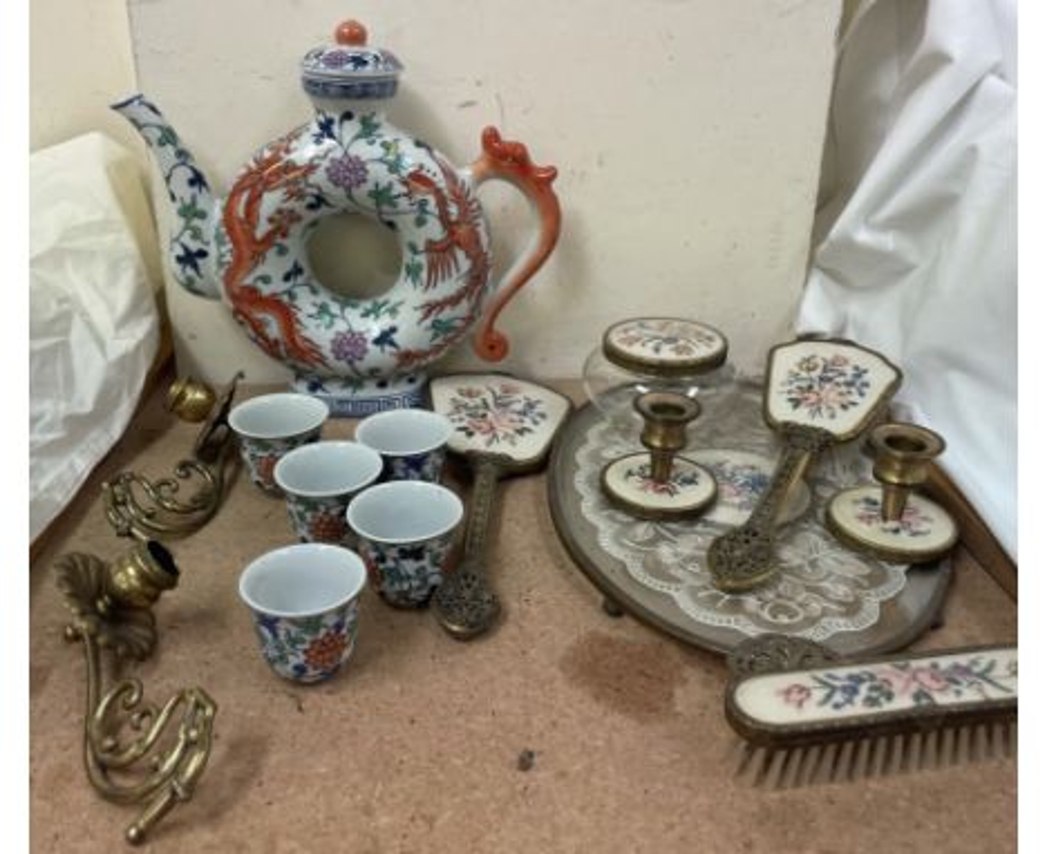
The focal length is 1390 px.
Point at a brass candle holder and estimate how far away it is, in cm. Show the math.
Pixel: (121, 712)
Edge pixels: (108, 564), (157, 821)
Apparent size = √((157 − 108)² + (821 − 564)²) = 262 px
Physical size ≈ 12.5 cm
Distance = focal length × physical size / apparent size = 1390 × 12.5 / 262 = 66.3 cm
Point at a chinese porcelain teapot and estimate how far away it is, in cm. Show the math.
Pixel: (365, 186)
Edge pixels: (115, 106), (508, 298)
Apparent size = √((508 − 115)² + (298 − 106)²) = 437 px
Physical size ≈ 27.7 cm
Distance = focal length × physical size / apparent size = 1390 × 27.7 / 437 = 88.1 cm
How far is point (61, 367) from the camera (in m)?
0.826
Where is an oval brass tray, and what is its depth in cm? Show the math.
Pixel: (661, 604)
Edge pixels: (549, 475), (938, 604)
Apparent size = √((938 − 549)² + (604 − 475)²) = 410 px
Physical size ≈ 22.9 cm
Distance = focal length × physical size / apparent size = 1390 × 22.9 / 410 = 77.6 cm
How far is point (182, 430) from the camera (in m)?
0.922
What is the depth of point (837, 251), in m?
0.990
